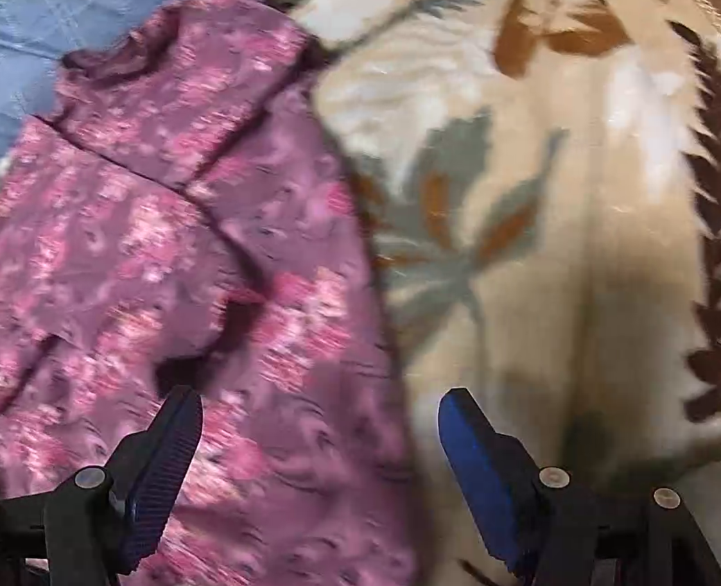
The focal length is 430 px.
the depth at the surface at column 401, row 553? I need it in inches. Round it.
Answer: 6 inches
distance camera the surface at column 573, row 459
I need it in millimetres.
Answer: 144 millimetres
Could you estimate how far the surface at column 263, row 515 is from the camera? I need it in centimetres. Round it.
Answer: 17 centimetres
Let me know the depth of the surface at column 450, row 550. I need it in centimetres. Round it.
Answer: 15 centimetres
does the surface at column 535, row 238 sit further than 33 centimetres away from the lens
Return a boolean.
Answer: false
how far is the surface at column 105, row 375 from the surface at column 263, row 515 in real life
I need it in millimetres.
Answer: 129 millimetres
